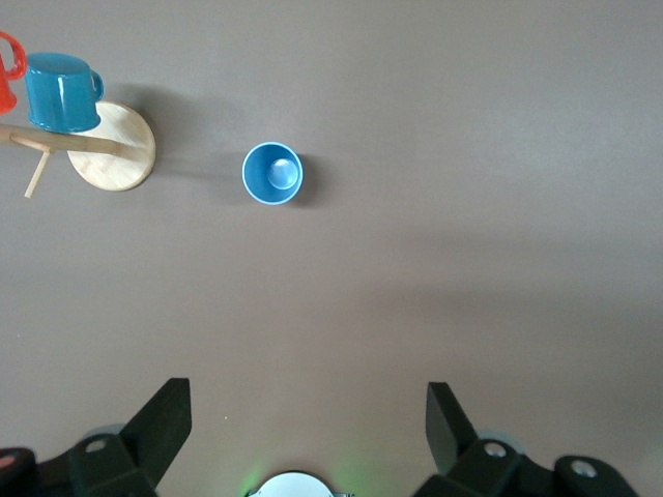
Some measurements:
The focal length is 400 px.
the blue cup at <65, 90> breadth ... 8.9 cm.
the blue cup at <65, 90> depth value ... 44.7 cm.
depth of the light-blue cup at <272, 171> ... 61.3 cm.
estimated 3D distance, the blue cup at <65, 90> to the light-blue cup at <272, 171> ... 27.2 cm.
